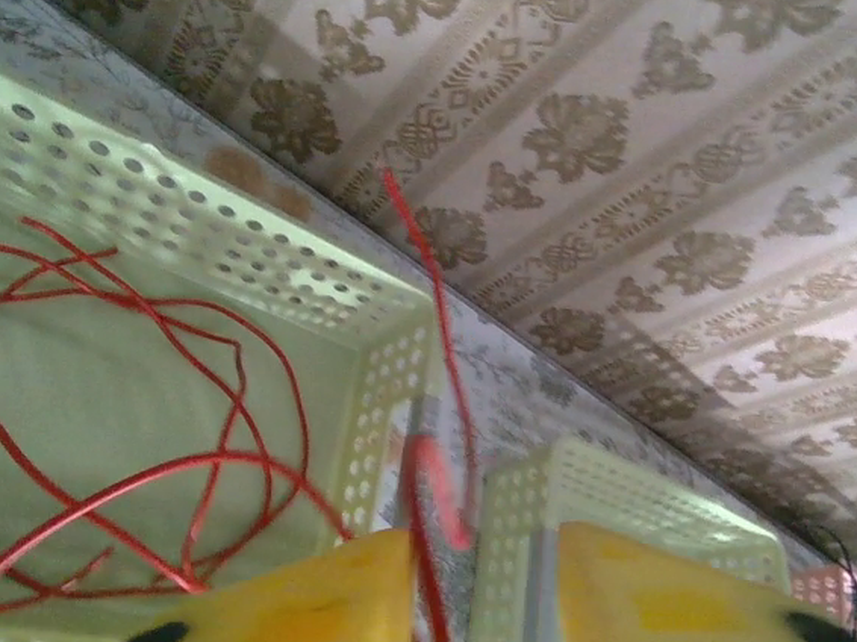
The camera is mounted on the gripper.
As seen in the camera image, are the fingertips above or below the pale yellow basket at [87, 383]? Below
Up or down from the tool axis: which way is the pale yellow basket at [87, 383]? Down
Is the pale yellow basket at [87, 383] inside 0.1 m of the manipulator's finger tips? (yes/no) No
